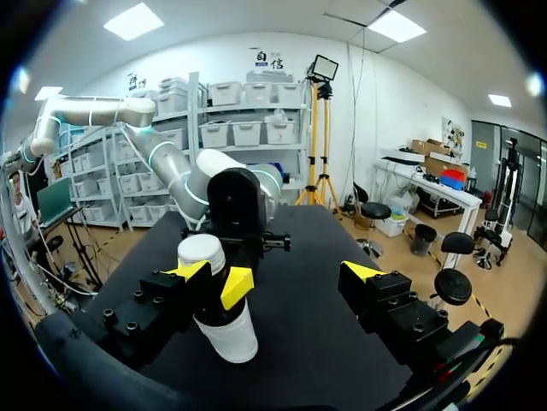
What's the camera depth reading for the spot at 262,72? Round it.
About 1.8 meters
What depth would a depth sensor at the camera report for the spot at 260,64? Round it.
About 1.8 meters
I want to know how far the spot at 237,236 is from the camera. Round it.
About 0.2 meters
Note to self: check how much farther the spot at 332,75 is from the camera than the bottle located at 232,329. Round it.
About 1.2 meters
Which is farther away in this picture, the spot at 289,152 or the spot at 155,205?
The spot at 289,152
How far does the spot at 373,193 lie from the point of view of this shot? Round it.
About 2.4 meters
